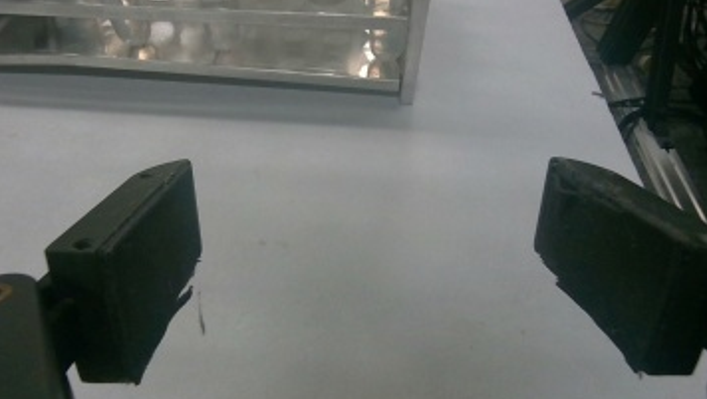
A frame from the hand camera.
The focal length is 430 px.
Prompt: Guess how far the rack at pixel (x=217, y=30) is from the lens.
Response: 184 mm

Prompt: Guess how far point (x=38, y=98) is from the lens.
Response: 199 mm

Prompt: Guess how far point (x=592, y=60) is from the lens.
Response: 1361 mm

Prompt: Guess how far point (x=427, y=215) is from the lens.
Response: 162 mm

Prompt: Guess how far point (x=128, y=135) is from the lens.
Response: 185 mm

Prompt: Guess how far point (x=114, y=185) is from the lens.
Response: 169 mm

